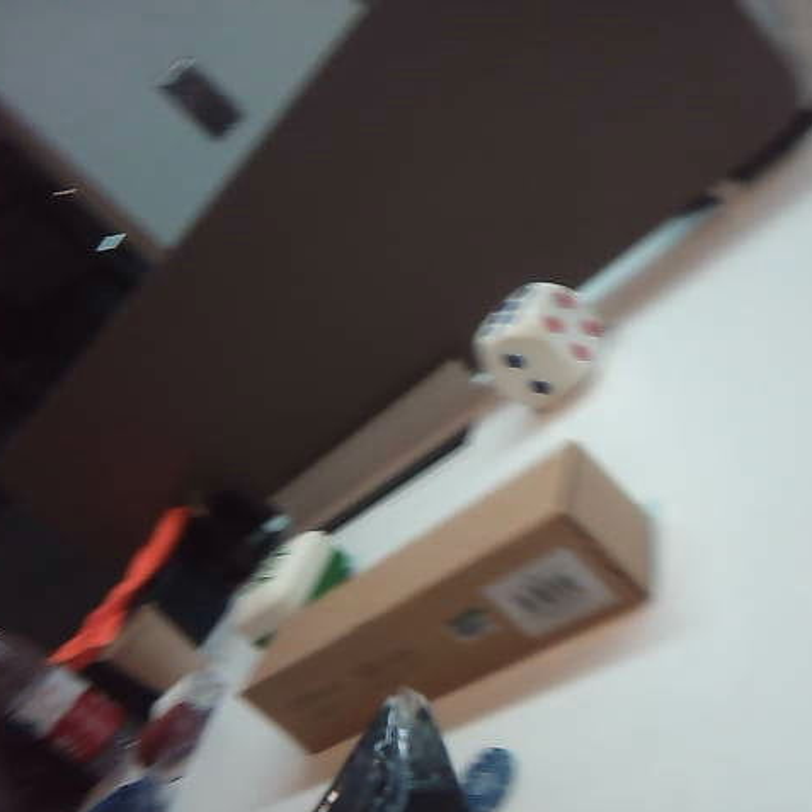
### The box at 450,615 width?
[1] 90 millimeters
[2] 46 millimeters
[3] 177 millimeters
[1] 90 millimeters

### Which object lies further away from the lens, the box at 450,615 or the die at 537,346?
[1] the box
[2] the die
[2] the die

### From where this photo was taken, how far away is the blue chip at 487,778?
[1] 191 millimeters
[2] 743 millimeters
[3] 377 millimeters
[3] 377 millimeters

